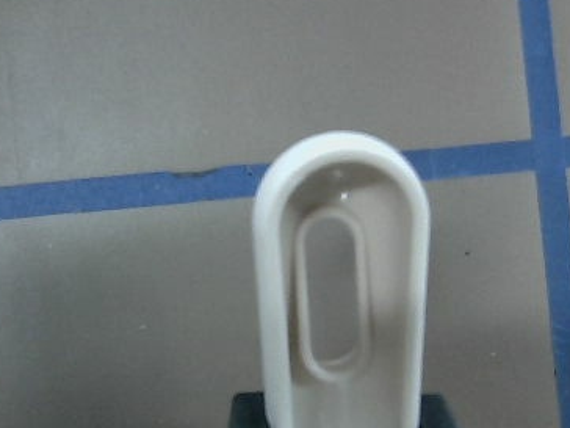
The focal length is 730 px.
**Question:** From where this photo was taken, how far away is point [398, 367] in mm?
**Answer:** Point [398, 367] sits about 147 millimetres away.

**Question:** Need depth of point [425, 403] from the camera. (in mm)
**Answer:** Around 147 millimetres.

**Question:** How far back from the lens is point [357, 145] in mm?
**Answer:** 133 millimetres, roughly.

